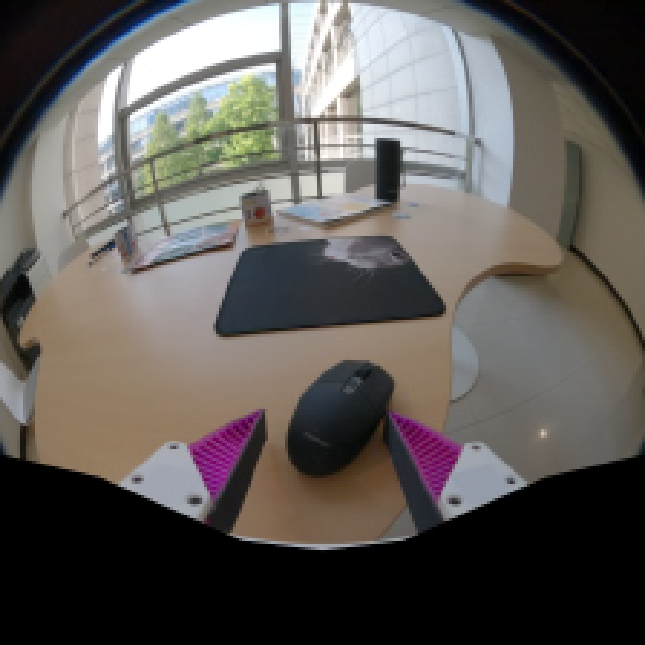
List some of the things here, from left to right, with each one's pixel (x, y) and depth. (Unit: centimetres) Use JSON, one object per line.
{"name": "magazine", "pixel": [208, 237], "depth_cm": 54.2}
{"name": "black mouse pad", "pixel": [283, 286], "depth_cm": 35.7}
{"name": "black computer mouse", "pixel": [332, 421], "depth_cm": 15.6}
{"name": "magazine", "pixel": [335, 208], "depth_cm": 61.6}
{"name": "black cylindrical speaker", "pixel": [387, 151], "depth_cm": 61.3}

